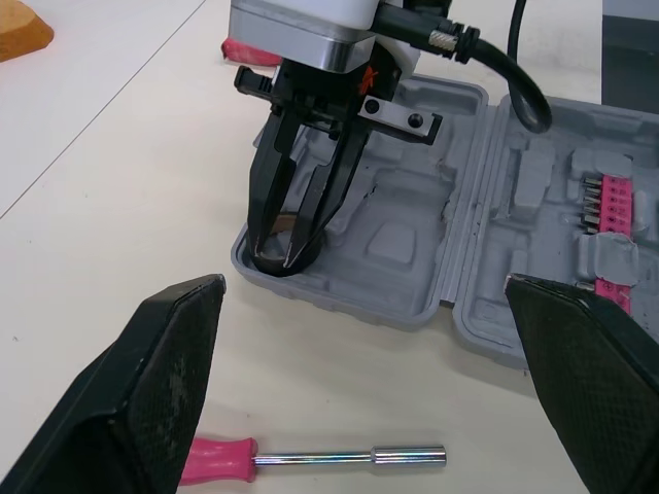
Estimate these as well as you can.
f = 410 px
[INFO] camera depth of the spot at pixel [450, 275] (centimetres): 24
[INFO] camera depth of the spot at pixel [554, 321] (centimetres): 8
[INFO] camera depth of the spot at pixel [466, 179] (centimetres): 28
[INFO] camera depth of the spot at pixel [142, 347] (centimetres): 6
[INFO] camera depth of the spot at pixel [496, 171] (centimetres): 28
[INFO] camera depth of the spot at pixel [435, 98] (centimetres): 31
